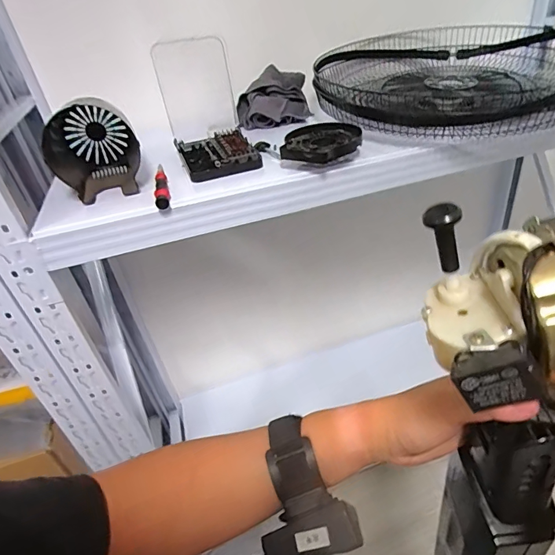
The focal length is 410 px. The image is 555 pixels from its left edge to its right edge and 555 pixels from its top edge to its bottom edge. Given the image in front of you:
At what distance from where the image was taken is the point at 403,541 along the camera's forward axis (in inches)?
38.32

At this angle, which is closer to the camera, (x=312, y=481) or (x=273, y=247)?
(x=312, y=481)

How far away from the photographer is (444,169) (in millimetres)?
667

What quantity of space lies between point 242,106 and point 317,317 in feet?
2.494

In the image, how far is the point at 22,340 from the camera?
62.1cm

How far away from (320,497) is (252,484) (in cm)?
5.3

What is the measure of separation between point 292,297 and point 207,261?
324 mm

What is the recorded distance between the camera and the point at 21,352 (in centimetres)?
63.0

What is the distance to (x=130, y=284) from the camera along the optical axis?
3.668 ft

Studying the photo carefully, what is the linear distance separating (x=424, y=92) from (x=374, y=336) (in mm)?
890

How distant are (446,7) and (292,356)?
1.122 m

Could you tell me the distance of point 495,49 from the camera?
35.24 inches

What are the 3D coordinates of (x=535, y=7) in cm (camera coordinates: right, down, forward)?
(64.9, -67.9, 99.7)

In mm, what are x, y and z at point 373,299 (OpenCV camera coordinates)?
(335, 76, 1401)

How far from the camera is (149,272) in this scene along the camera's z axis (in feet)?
3.642

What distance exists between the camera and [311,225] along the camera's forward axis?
1.179 m

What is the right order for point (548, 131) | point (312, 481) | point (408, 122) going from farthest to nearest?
point (548, 131), point (408, 122), point (312, 481)

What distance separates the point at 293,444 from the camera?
307 mm

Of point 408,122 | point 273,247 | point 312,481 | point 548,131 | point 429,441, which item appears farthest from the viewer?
point 273,247

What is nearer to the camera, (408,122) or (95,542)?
(95,542)

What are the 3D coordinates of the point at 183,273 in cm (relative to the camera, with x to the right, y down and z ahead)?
(-25.1, -1.0, 115.8)

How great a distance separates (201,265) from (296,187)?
2.009 feet

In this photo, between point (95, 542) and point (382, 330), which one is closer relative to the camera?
point (95, 542)
